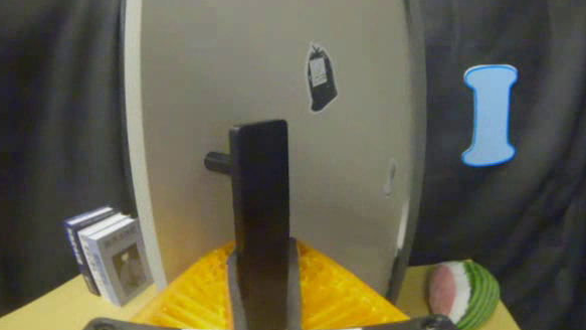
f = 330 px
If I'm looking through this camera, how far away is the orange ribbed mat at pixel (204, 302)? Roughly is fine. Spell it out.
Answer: Ten centimetres.
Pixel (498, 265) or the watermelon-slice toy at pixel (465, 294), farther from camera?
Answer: Pixel (498, 265).
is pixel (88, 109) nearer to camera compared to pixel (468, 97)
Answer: Nope.
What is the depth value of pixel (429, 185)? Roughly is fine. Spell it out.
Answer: Eighty-five centimetres.
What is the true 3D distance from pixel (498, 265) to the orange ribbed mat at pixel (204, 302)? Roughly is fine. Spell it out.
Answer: One hundred six centimetres.
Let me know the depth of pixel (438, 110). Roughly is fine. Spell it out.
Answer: Seventy-eight centimetres.
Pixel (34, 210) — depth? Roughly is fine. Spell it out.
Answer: Seventy-three centimetres.
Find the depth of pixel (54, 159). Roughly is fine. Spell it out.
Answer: Seventy-nine centimetres.
